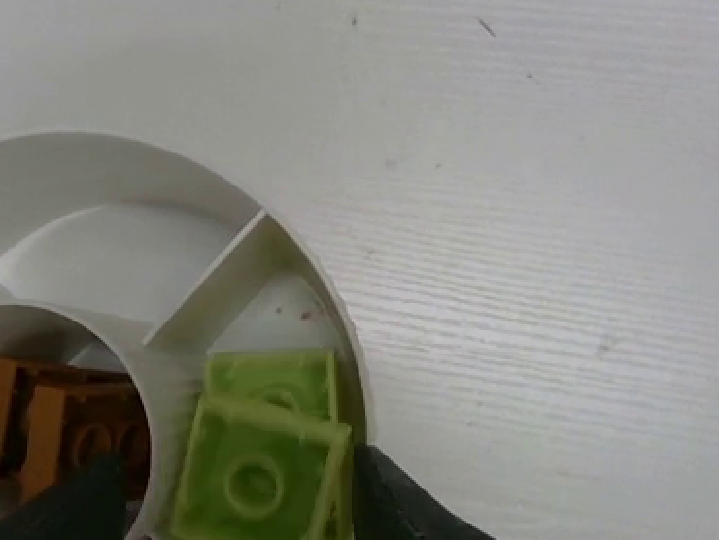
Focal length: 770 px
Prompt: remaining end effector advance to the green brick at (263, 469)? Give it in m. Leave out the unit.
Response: 0.011

